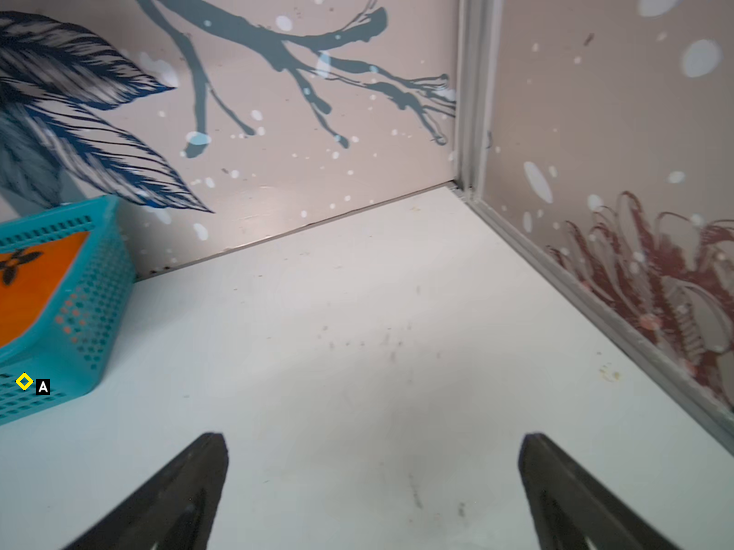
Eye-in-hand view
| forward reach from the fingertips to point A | 0.148 m |
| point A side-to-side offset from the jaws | Left: 0.321 m |
